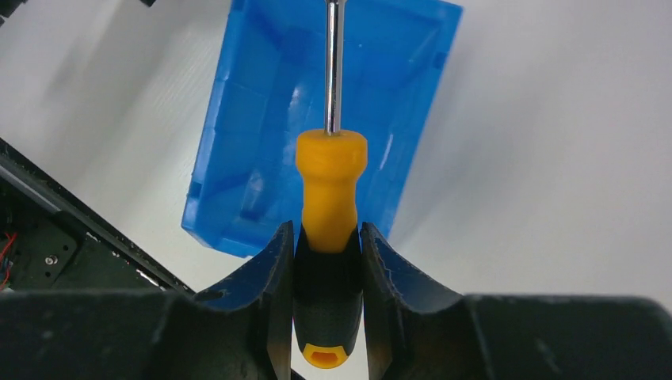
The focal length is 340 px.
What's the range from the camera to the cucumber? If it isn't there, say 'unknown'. unknown
Please report the distance between the lens and the surface at (400, 358). 62mm
Locate a screwdriver and estimate the distance from the camera (mm). If it isn't there, say 'unknown'. (331, 178), 117mm
